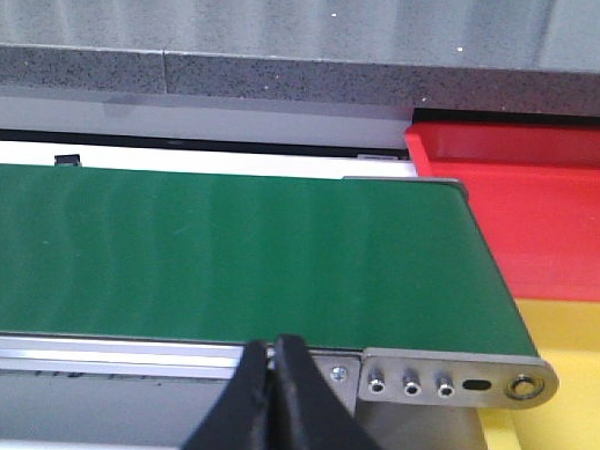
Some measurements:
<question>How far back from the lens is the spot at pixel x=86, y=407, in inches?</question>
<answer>10.3 in</answer>
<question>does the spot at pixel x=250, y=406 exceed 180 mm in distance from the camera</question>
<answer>No</answer>
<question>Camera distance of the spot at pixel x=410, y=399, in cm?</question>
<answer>24.4 cm</answer>
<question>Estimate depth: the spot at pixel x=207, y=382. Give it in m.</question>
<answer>0.250 m</answer>
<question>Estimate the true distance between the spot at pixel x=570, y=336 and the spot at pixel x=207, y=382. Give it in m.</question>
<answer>0.217 m</answer>
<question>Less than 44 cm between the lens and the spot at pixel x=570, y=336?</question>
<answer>Yes</answer>
